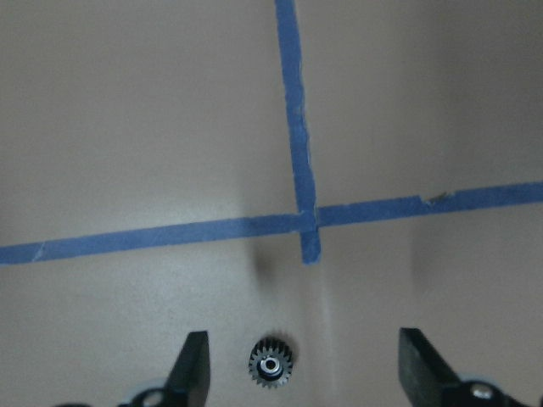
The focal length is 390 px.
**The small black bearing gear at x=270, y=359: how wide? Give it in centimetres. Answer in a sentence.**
The estimated width of the small black bearing gear at x=270, y=359 is 2.1 centimetres.

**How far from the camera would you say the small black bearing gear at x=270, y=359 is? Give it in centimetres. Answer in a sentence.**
The camera is separated from the small black bearing gear at x=270, y=359 by 19.6 centimetres.

